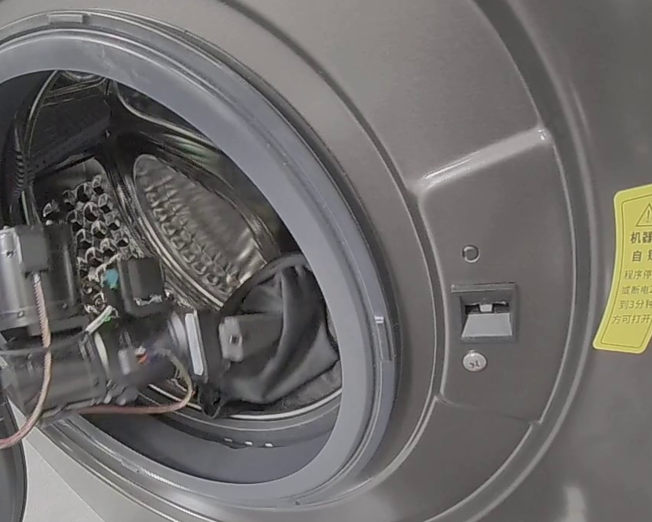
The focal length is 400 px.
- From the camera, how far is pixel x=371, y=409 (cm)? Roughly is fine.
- 17 cm.
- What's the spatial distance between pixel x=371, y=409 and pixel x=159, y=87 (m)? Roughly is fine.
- 0.15 m.
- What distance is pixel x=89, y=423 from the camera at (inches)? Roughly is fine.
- 11 in.
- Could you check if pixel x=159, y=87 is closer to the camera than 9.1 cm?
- No.
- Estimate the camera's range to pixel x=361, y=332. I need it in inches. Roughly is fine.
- 6 in.
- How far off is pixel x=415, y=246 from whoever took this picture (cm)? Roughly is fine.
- 13 cm.
